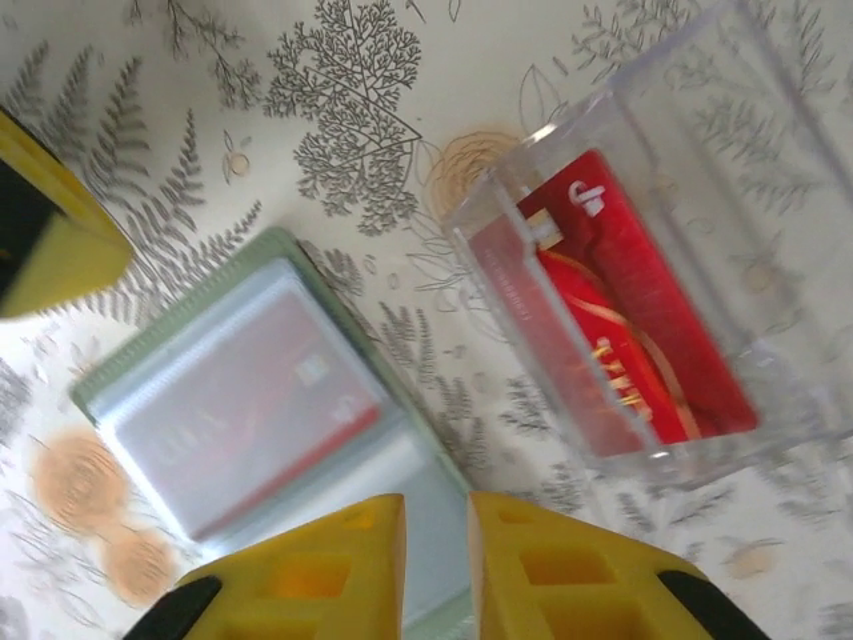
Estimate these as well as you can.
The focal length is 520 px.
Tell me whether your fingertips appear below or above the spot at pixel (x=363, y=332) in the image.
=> Below
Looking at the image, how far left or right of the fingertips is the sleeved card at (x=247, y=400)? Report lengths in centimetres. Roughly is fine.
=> Left: 6 centimetres
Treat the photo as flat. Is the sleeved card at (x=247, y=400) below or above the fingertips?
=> Above
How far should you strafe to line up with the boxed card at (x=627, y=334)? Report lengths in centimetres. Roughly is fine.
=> Right: 6 centimetres
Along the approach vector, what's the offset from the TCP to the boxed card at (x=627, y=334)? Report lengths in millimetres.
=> 64 millimetres
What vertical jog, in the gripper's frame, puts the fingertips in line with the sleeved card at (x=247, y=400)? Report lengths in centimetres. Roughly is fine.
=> Down: 3 centimetres
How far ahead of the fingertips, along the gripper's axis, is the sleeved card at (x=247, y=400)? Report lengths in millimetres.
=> 84 millimetres
